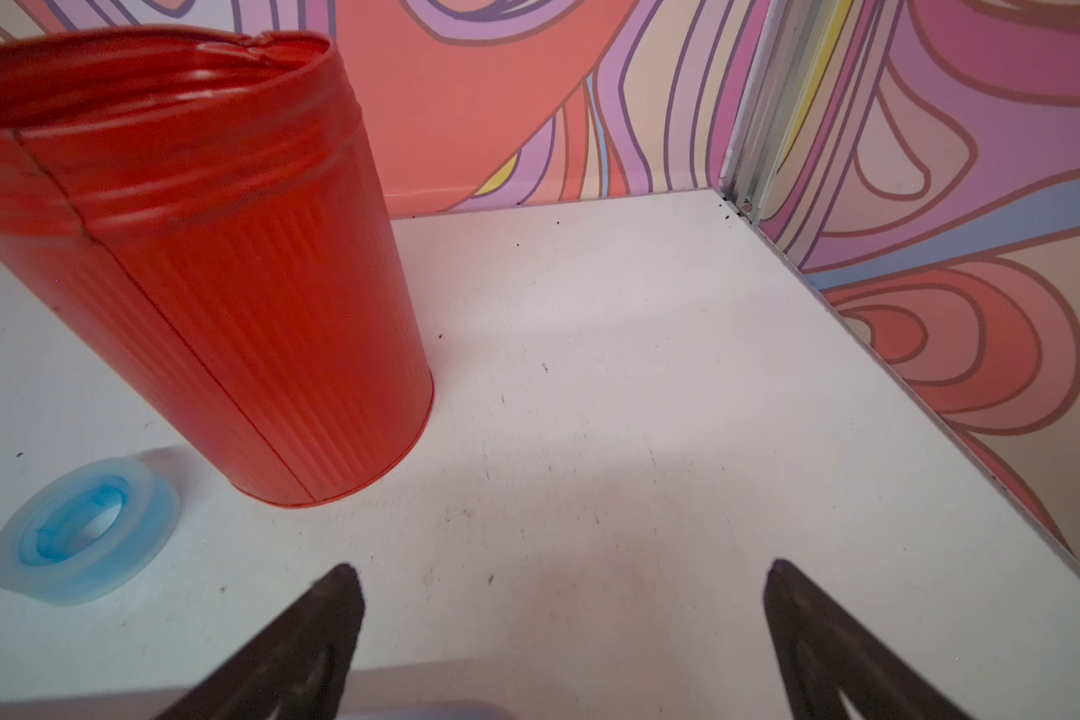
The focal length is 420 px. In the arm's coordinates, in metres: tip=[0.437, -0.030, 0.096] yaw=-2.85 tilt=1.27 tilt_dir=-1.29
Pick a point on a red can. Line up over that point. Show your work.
Red can: pixel (217, 265)
Spot straight below the gripper: (560, 674)
Error right in the picture ~ -0.103 m
Error up in the picture ~ 0.066 m
Picture right, in the arm's axes = (cos(yaw), sin(yaw)) = (cos(-2.85), sin(-2.85)) = (-0.958, -0.287)
Picture up, in the arm's axes = (-sin(yaw), cos(yaw)) = (0.287, -0.958)
Move = error right * picture right + error up * picture up = -0.103 * (-0.958, -0.287) + 0.066 * (0.287, -0.958) = (0.118, -0.034) m
Goal = tip + move = (0.437, -0.030) + (0.118, -0.034) = (0.555, -0.064) m
Length of the move = sqrt(0.118**2 + (-0.034)**2) = 0.123 m
Lined up before the move (within 0.02 m)? 0.123 >= 0.02, so no
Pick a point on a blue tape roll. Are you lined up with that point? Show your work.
Blue tape roll: pixel (82, 535)
Spot straight below the gripper: (560, 674)
Error right in the picture ~ -0.205 m
Error up in the picture ~ 0.041 m
Picture right, in the arm's axes = (cos(yaw), sin(yaw)) = (cos(-2.85), sin(-2.85)) = (-0.958, -0.287)
Picture up, in the arm's axes = (-sin(yaw), cos(yaw)) = (0.287, -0.958)
Move = error right * picture right + error up * picture up = -0.205 * (-0.958, -0.287) + 0.041 * (0.287, -0.958) = (0.208, 0.020) m
Goal = tip + move = (0.437, -0.030) + (0.208, 0.020) = (0.645, -0.010) m
Length of the move = sqrt(0.208**2 + 0.020**2) = 0.209 m
Lined up (within 0.02 m)? 0.209 >= 0.02, so no
